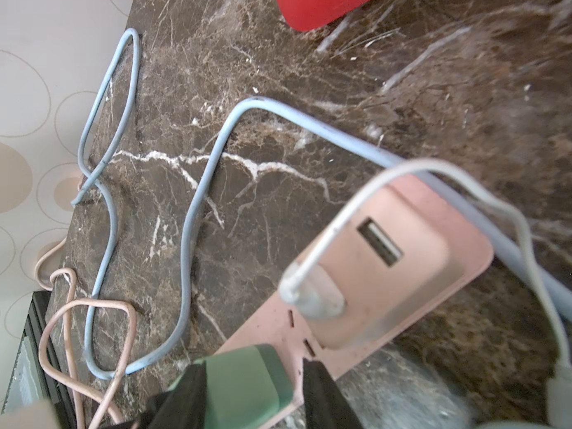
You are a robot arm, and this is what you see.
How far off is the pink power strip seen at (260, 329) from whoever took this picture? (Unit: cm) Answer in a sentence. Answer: Relative to the camera, the pink power strip seen at (260, 329) sits at a depth of 13.9 cm.
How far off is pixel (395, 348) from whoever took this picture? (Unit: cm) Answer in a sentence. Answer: Relative to the camera, pixel (395, 348) sits at a depth of 13.4 cm.
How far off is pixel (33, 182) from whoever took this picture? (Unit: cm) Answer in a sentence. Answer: Relative to the camera, pixel (33, 182) sits at a depth of 39.3 cm.
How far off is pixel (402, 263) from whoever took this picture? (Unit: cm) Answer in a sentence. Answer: Relative to the camera, pixel (402, 263) sits at a depth of 7.0 cm.
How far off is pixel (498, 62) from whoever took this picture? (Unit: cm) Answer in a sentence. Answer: Relative to the camera, pixel (498, 62) sits at a depth of 12.9 cm.
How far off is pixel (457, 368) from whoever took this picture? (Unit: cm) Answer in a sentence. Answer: Relative to the camera, pixel (457, 368) sits at a depth of 12.1 cm.
